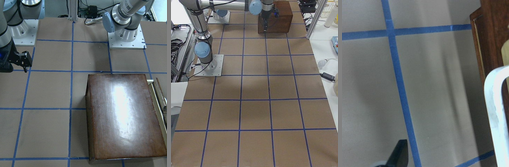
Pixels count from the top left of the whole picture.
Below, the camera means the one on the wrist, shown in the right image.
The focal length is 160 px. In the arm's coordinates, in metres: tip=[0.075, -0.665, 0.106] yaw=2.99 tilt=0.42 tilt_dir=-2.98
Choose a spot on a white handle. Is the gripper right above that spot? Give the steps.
White handle: at (494, 104)
Spot straight below the gripper: (425, 121)
Error right in the picture ≈ 0.017 m
Error up in the picture ≈ 0.040 m
Picture right, in the arm's axes = (cos(yaw), sin(yaw)) = (cos(2.99), sin(2.99)) = (-0.989, 0.151)
Picture up, in the arm's axes = (-sin(yaw), cos(yaw)) = (-0.151, -0.989)
Move = error right · picture right + error up · picture up = 0.017 · (-0.989, 0.151) + 0.040 · (-0.151, -0.989) = (-0.023, -0.037) m
Goal = tip + move = (0.075, -0.665) + (-0.023, -0.037) = (0.052, -0.702) m
Length of the move = √((-0.023)² + (-0.037)²) = 0.044 m
Lined up (within 0.02 m)? 0.044 ≥ 0.02, so no
